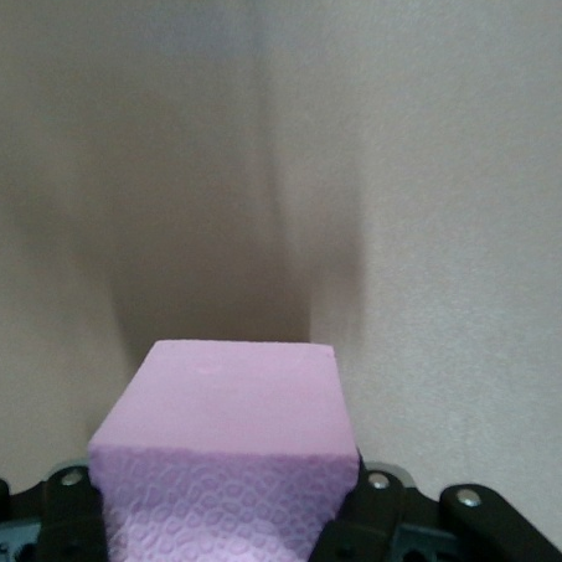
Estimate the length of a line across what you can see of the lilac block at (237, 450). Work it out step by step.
Real size ≈ 5.9 cm
Edge pixels: (89, 450), (356, 450)
Size in the image = 356 − 89 = 267 px
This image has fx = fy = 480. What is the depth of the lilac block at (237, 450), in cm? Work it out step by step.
Distance from the camera = focal length × real size ÷ size in the image = 480 × 5.9 ÷ 267 = 10.6 cm
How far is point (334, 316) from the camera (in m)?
0.184
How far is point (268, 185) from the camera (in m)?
0.176
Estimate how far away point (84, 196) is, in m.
0.184
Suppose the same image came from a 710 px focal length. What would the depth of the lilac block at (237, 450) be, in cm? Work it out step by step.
Distance from the camera = focal length × real size ÷ size in the image = 710 × 5.9 ÷ 267 = 15.7 cm
